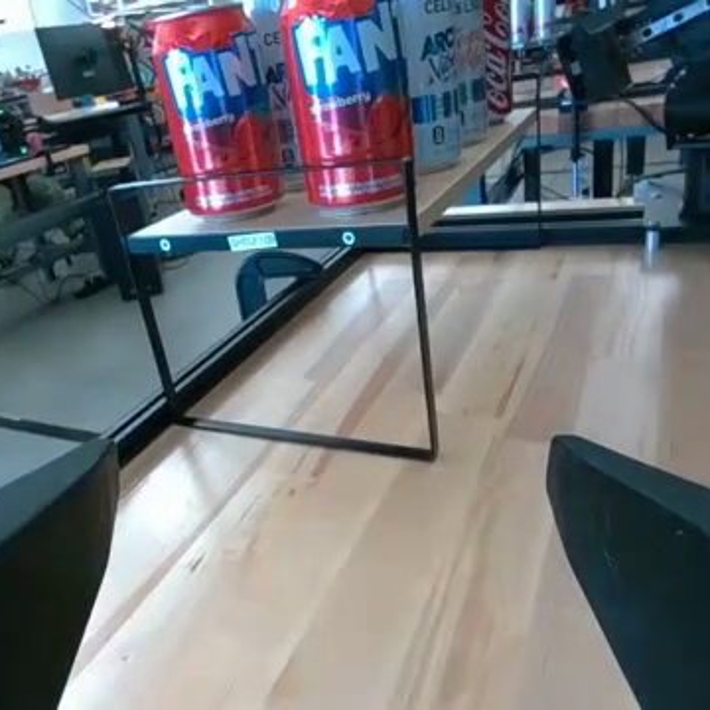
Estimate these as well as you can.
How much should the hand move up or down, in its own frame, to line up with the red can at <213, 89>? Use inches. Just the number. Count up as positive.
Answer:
3.0
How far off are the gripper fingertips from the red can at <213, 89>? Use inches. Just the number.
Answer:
12.6
